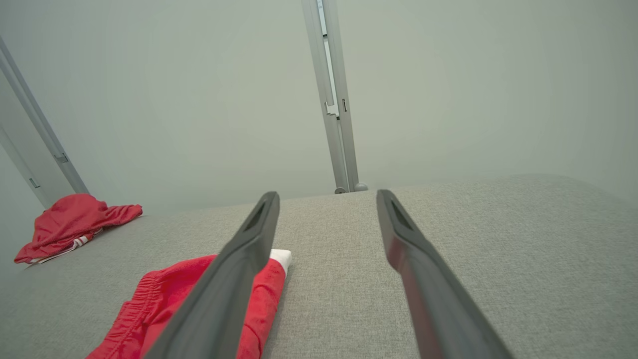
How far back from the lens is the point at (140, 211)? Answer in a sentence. The depth at the point at (140, 211) is 58.6 centimetres.
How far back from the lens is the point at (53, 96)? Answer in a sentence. The estimated depth of the point at (53, 96) from the camera is 78.5 centimetres.
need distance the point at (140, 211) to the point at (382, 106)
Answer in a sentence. Between the point at (140, 211) and the point at (382, 106), the distance is 66.9 centimetres.
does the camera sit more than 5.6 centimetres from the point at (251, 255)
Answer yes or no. yes
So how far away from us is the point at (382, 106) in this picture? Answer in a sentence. Along the camera's viewing axis, the point at (382, 106) is 66.8 centimetres out.
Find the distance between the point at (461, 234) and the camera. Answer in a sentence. The point at (461, 234) sits 30.4 centimetres from the camera.
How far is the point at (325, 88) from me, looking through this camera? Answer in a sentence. The z-distance from the camera to the point at (325, 88) is 66.6 centimetres.
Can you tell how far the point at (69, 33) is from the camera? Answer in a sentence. The z-distance from the camera to the point at (69, 33) is 69.1 centimetres.
